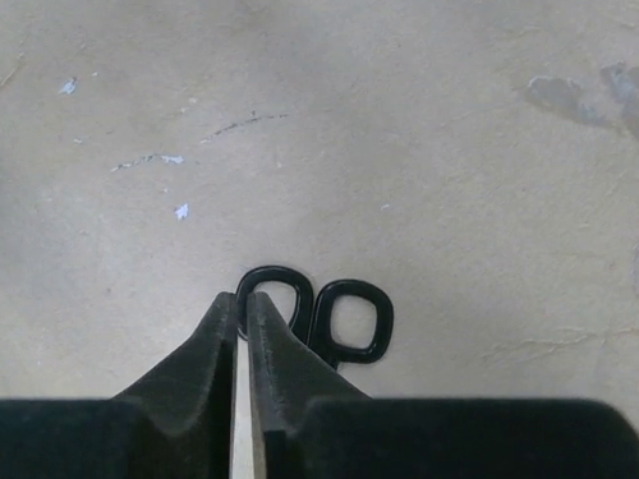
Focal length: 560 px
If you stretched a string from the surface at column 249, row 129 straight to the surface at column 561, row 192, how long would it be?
Approximately 12.2 centimetres.
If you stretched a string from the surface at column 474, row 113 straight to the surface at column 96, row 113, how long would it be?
Approximately 15.1 centimetres.
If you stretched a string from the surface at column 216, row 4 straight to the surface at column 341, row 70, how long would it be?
Approximately 5.7 centimetres.
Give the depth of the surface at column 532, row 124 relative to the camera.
Approximately 22.2 centimetres.
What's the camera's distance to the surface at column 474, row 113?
Approximately 22.2 centimetres.
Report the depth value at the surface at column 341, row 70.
Approximately 22.1 centimetres.
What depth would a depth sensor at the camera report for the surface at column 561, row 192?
Approximately 22.3 centimetres.
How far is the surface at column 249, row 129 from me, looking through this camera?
Approximately 22.1 centimetres.
